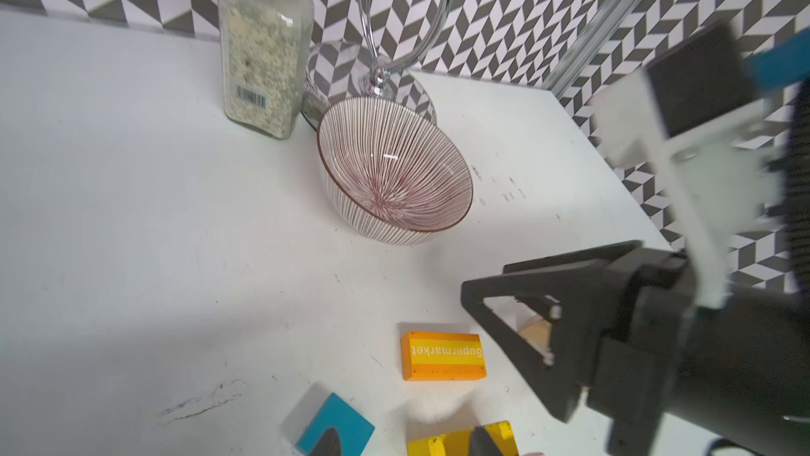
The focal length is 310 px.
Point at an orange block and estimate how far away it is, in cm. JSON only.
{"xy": [440, 356], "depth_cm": 20.5}
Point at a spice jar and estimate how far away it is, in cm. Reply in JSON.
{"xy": [267, 13], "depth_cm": 18.7}
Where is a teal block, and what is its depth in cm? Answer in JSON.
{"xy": [338, 416], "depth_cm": 16.4}
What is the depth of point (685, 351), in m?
0.111
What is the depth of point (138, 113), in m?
0.217
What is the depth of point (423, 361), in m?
0.200
